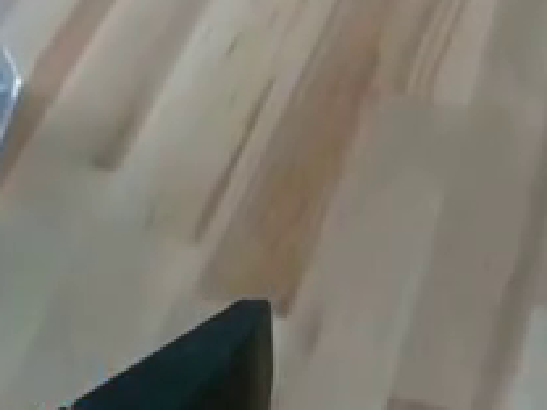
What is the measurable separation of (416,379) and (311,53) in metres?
0.16

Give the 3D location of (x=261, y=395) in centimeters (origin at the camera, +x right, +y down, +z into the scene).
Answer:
(-0.1, 2.3, 10.3)

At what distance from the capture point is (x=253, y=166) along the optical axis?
0.36 m

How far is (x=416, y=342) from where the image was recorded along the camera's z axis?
1.025 feet

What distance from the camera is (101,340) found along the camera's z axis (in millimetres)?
327

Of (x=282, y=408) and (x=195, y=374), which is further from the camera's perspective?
(x=282, y=408)

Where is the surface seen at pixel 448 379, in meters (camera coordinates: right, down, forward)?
(0.064, 0.064, 0.303)

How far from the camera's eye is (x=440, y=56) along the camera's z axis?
1.274 feet

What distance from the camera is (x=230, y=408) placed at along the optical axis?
90mm

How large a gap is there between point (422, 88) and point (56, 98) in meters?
0.16

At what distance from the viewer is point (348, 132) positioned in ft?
1.21

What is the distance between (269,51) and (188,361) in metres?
0.32

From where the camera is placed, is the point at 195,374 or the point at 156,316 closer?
the point at 195,374

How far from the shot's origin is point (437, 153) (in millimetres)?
358

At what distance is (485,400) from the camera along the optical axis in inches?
11.71

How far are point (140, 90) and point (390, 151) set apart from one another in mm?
116

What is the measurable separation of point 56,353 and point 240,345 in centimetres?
24.8

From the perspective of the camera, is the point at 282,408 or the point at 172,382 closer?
the point at 172,382

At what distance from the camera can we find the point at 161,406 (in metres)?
0.08

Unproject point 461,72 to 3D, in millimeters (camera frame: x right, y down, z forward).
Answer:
(86, -61, 381)

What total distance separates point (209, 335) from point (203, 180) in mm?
267
